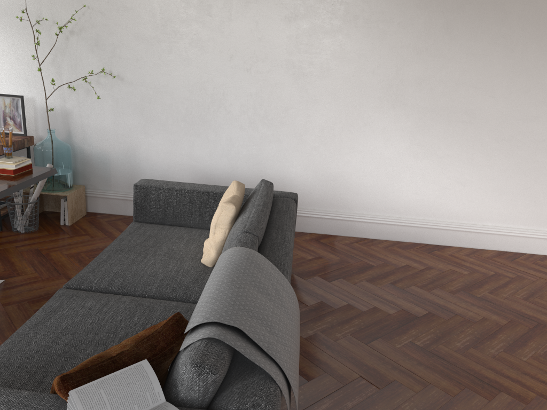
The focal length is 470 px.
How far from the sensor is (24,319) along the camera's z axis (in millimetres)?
2871

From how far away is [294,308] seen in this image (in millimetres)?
2056

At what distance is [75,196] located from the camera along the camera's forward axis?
444cm

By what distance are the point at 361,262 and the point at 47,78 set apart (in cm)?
335

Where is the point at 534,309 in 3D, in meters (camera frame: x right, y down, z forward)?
(1.92, 0.70, 3.49)

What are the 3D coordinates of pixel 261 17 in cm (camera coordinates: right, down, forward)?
(-10, -173, 414)

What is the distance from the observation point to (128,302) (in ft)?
7.86

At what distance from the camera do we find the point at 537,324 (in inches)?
129

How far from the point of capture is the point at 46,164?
424 cm

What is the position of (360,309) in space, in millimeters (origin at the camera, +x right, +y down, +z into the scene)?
(608, 658, 3294)

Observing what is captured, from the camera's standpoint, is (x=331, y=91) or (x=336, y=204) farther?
(x=336, y=204)

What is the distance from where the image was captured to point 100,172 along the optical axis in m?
4.68

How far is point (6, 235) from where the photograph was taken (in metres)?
4.07

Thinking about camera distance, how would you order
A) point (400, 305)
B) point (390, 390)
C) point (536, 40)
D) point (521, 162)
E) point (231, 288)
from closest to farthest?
point (231, 288), point (390, 390), point (400, 305), point (536, 40), point (521, 162)

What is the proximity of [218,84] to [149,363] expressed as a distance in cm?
332

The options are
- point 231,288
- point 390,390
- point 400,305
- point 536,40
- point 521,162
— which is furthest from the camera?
point 521,162

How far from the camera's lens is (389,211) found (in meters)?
4.60

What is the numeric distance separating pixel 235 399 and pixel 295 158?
3.30 m

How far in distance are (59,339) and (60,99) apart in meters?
3.13

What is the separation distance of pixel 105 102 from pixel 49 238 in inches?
53.6

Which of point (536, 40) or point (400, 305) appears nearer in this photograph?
point (400, 305)

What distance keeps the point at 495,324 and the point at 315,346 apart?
1327 millimetres
